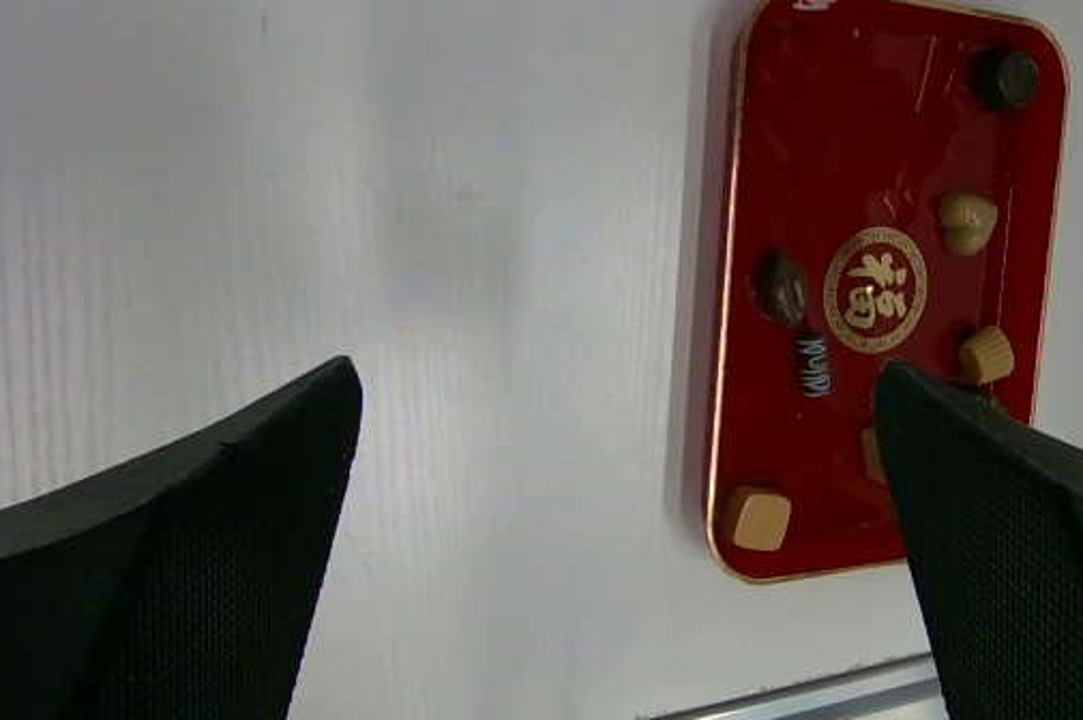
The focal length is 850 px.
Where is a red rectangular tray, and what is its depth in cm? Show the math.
Pixel: (858, 123)
Edge pixels: (851, 566), (908, 1)
Size in the image = √((908 - 851)² + (566 - 1)²) = 568 px
Physical size ≈ 23.9 cm
Distance = focal length · physical size / size in the image = 850 · 23.9 / 568 = 35.8 cm
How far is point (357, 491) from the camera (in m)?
0.295
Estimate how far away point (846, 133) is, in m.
0.353
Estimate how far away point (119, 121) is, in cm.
25.4
